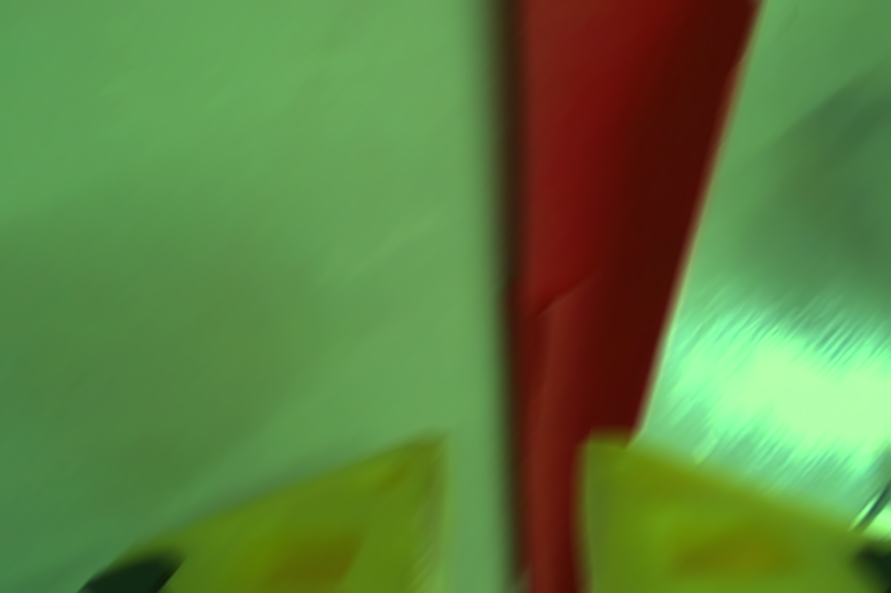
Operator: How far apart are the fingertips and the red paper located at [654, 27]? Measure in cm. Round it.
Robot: ~8 cm.
